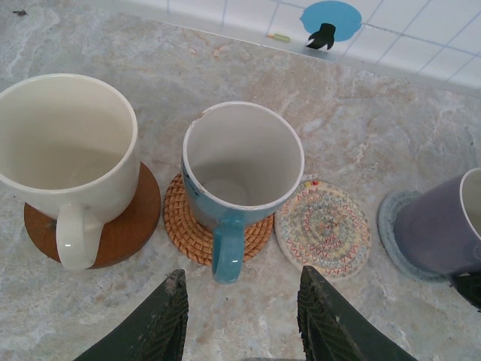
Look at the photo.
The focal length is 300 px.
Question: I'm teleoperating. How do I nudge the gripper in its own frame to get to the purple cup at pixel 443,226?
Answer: The TCP reaches the purple cup at pixel 443,226 after a tool-frame translation of 180 mm right, 81 mm down and 143 mm forward.

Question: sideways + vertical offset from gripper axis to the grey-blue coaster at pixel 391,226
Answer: The in-plane displacement from the gripper axis to the grey-blue coaster at pixel 391,226 amounts to 167 mm right and 121 mm down.

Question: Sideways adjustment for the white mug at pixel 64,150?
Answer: Best guess: 137 mm left.

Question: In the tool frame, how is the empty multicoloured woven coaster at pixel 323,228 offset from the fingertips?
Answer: It's 84 mm right, 107 mm down and 176 mm forward in the gripper's frame.

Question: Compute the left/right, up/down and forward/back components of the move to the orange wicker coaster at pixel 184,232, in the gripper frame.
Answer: The TCP reaches the orange wicker coaster at pixel 184,232 after a tool-frame translation of 52 mm left, 90 mm down and 145 mm forward.

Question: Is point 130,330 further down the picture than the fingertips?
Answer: Yes.

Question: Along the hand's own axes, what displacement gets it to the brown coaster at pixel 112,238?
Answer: The hand-frame displacement from the fingertips to the brown coaster at pixel 112,238 is 108 mm left, 81 mm down and 126 mm forward.

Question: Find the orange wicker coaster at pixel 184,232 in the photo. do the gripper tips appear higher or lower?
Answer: In the photo, the gripper tips appear lower than the orange wicker coaster at pixel 184,232.

